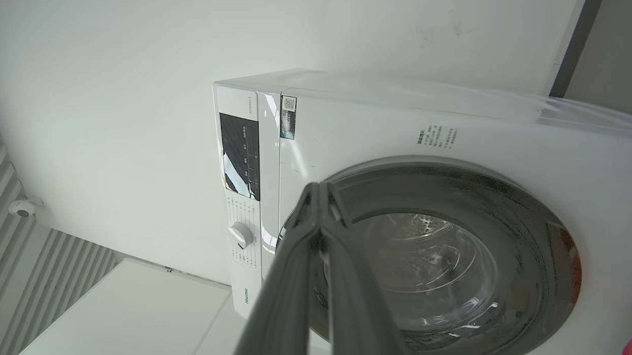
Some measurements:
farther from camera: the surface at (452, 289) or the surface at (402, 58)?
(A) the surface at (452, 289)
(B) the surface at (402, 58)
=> (B) the surface at (402, 58)
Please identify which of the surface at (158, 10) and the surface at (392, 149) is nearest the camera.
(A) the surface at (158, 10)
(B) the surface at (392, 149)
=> (B) the surface at (392, 149)
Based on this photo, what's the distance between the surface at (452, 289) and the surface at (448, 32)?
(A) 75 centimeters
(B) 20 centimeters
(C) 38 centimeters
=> (A) 75 centimeters
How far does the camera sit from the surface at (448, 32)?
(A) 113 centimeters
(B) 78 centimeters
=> (B) 78 centimeters
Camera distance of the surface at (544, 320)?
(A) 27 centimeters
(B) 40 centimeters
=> (B) 40 centimeters
